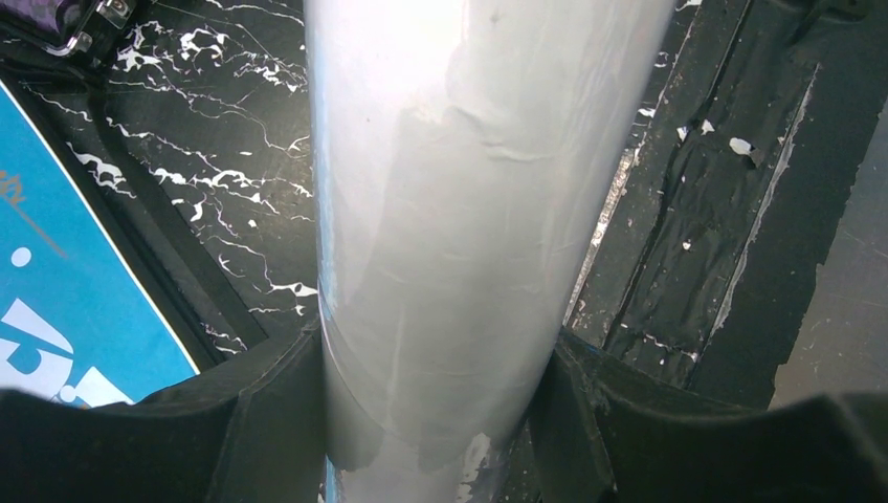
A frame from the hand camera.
What's the distance between the gripper's fingertips and the tube near 475,93? Roughly is fine. Spell it out.

ten centimetres

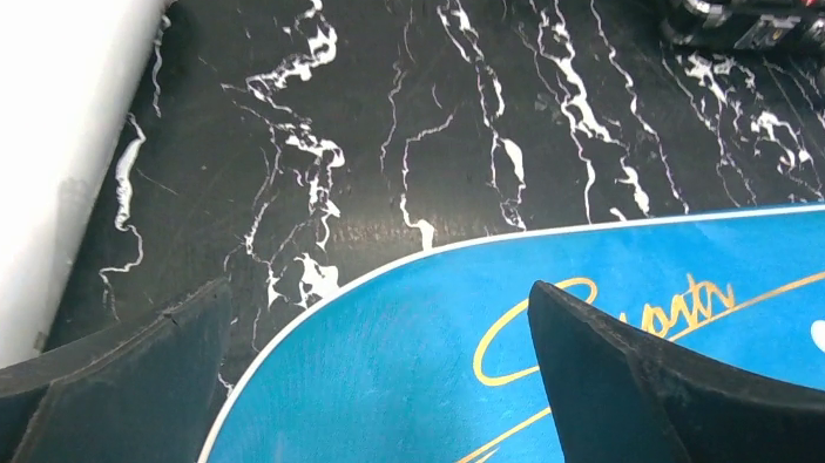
What's the distance between the gripper's fingertips and the white tube? Roughly is fine. Spell it out.

fourteen centimetres

